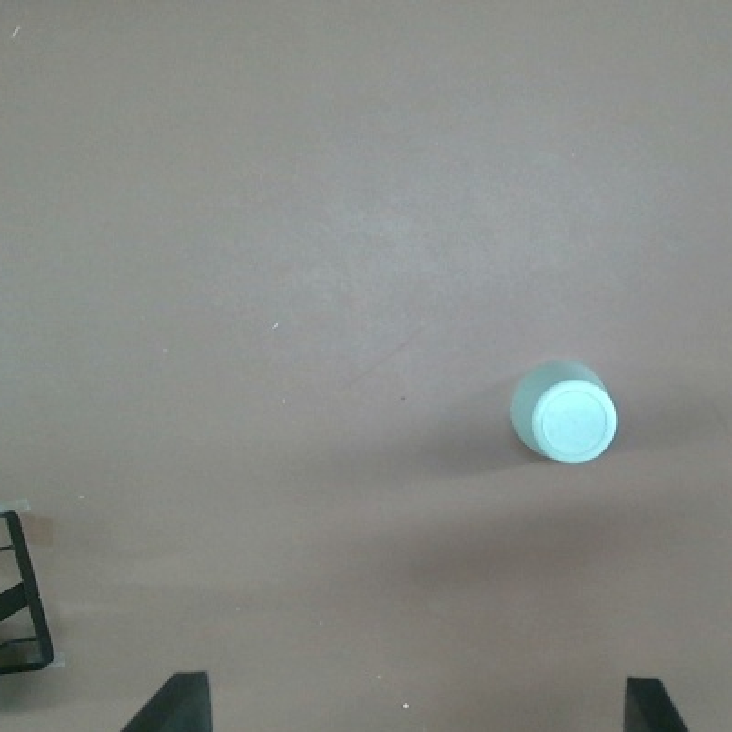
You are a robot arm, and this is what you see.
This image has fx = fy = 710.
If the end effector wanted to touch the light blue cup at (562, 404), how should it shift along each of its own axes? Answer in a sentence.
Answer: Move the gripper 7.3 centimeters to the right, 4.8 centimeters up and 30.2 centimeters forward.
